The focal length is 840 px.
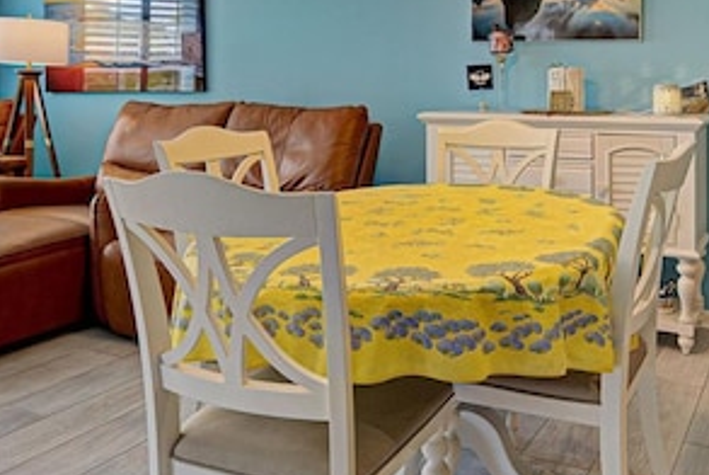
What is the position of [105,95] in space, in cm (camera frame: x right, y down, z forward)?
(-164, -94, 576)

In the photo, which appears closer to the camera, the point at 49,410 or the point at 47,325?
the point at 49,410

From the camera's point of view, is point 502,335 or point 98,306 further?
point 98,306

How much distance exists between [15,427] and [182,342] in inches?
62.2

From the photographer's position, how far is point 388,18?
454 centimetres

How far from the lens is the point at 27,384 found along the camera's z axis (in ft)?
10.7

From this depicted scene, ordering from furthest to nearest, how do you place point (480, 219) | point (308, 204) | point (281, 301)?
point (480, 219)
point (281, 301)
point (308, 204)

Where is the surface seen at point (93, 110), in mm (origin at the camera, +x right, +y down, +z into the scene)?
(-1746, -854, 5841)

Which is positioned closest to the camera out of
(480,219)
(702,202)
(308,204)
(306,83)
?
(308,204)

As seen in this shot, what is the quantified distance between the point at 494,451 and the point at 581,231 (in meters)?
0.63

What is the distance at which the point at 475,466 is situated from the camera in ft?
8.10

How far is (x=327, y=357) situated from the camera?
1370 millimetres

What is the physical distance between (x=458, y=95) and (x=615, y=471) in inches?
112

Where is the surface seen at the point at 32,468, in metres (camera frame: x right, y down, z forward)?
(-0.94, 0.68, 2.55)

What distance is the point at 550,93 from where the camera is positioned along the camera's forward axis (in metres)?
3.87

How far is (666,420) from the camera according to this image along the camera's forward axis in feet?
9.02

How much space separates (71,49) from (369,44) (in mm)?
2324

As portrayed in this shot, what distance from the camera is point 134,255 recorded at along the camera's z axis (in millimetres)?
1539

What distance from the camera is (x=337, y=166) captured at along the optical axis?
399 centimetres

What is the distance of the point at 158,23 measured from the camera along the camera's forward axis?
5.43 metres

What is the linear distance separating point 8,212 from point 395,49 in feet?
6.98

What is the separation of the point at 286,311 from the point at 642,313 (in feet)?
3.07

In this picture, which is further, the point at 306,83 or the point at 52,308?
the point at 306,83
